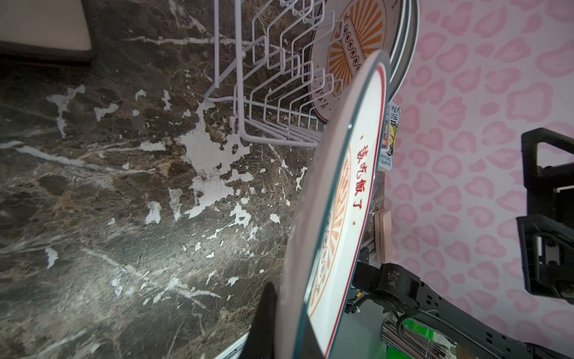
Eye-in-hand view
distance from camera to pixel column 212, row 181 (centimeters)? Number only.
26.3
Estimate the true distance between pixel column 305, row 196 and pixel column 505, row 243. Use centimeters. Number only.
81.4
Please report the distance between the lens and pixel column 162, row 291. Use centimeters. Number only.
23.1
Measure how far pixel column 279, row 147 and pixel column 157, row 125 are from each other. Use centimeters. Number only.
18.1
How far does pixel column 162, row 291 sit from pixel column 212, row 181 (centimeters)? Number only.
13.0
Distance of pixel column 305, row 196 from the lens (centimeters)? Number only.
6.9
